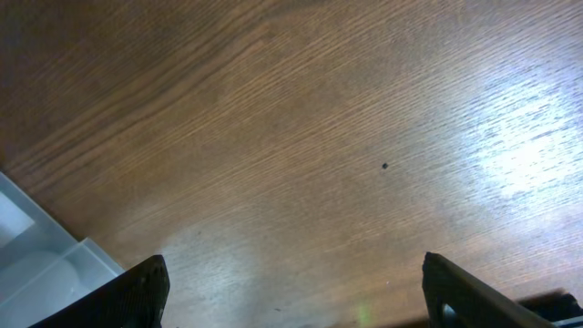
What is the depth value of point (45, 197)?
11.1 in.
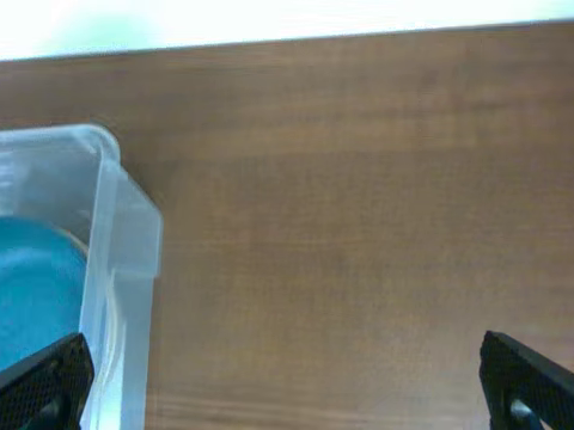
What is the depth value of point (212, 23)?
17.1 in.
